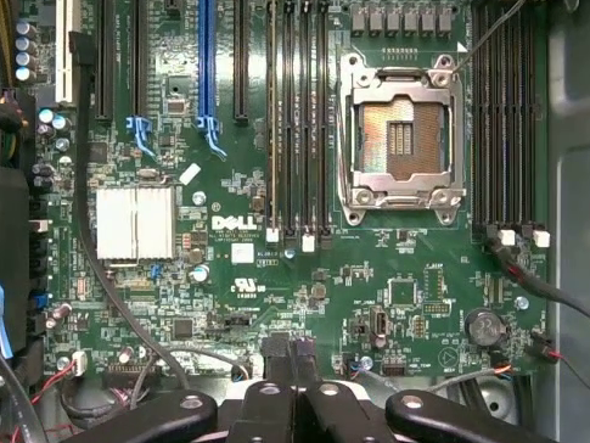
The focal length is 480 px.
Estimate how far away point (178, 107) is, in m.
0.29
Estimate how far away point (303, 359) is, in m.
0.14
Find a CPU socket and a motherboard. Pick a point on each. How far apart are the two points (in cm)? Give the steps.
CPU socket: at (402, 115), depth ≈ 28.8 cm
Motherboard: at (312, 155), depth ≈ 28.9 cm
Gap in the image plane ≈ 5.9 cm
Depth gap = 28.9 − 28.8 = 0.1 cm
Straight-line distance = √(gap in the image plane² + depth gap²) = √(5.9² + 0.1²) = 5.9 cm
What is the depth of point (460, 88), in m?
0.29
